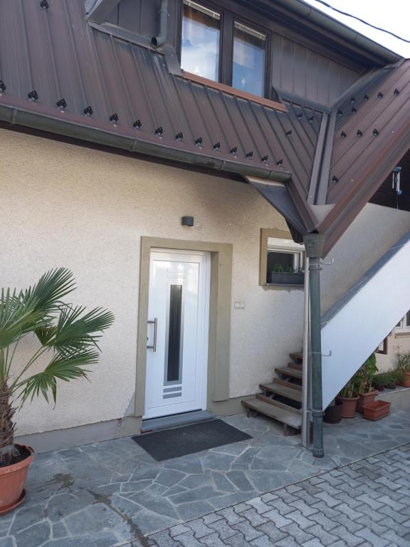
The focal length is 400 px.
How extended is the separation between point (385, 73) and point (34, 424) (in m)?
8.50

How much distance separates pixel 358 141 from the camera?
6.07 meters

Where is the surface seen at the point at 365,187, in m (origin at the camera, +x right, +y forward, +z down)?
(2.10, 5.28, -1.12)

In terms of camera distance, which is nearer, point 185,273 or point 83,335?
point 83,335

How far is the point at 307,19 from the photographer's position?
6.83m

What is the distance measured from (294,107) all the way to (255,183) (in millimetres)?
2566

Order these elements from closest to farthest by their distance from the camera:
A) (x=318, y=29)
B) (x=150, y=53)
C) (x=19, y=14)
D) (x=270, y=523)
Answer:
(x=270, y=523) < (x=19, y=14) < (x=150, y=53) < (x=318, y=29)

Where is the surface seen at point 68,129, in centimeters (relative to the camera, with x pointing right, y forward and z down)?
(-132, 390, -139)

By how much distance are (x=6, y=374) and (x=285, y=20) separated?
6.95 m

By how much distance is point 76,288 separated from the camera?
4.96m

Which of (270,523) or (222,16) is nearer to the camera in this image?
(270,523)

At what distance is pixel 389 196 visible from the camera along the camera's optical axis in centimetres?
878

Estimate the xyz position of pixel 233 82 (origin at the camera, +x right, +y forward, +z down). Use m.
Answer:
(0.46, 6.55, -3.09)

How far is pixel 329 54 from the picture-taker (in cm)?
771

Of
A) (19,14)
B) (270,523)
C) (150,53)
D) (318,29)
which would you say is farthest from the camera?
(318,29)

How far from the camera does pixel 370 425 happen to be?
6.25 metres

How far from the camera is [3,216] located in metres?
4.52

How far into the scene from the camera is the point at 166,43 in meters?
5.79

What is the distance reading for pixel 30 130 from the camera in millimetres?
4605

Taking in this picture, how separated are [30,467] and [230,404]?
10.0 feet

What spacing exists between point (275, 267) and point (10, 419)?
481cm

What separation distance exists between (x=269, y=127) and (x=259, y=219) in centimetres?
147

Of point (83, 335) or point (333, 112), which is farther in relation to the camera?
point (333, 112)
